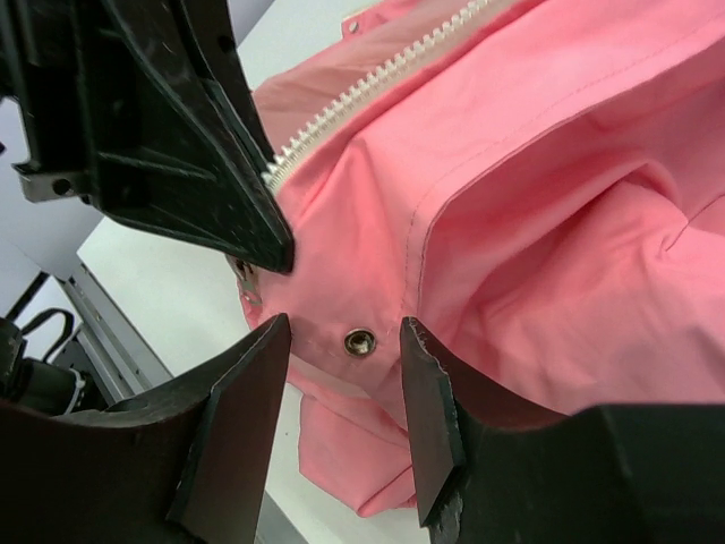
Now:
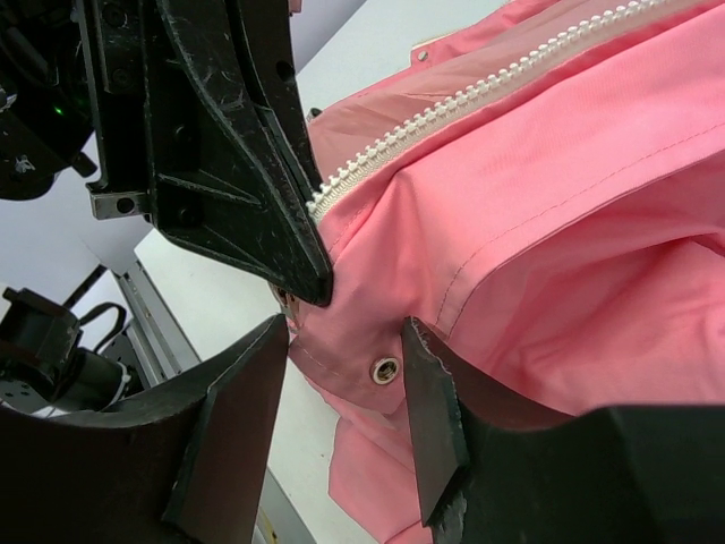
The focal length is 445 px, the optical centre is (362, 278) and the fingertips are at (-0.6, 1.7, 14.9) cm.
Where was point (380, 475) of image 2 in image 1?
[348, 446]
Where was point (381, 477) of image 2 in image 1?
[350, 448]
